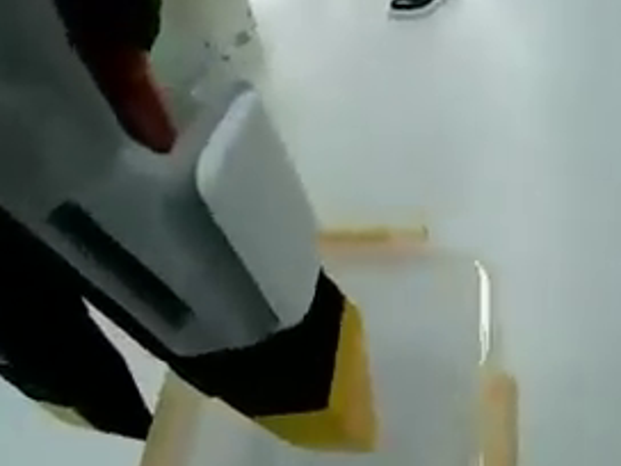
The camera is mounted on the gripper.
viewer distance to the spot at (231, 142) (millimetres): 56
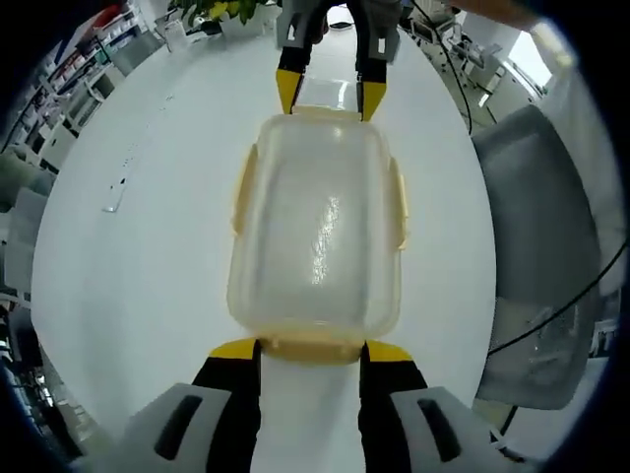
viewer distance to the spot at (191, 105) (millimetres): 268
